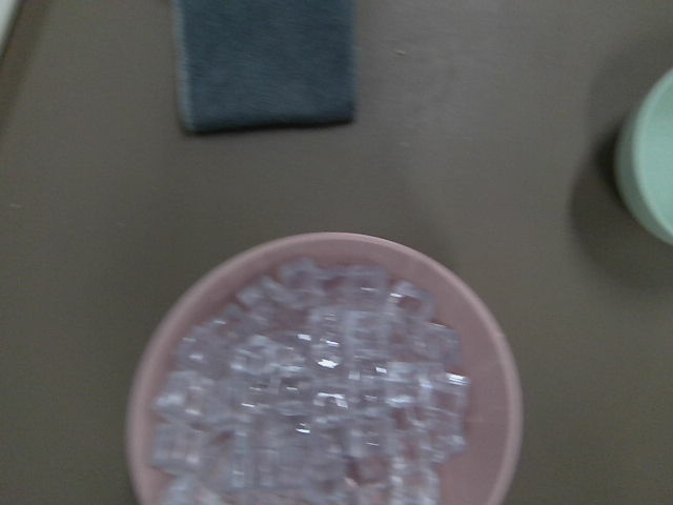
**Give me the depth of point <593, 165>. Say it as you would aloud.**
Thirty-six centimetres.

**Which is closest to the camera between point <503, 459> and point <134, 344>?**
Point <503, 459>.

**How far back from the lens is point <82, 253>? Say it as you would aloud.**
Thirty-four centimetres.

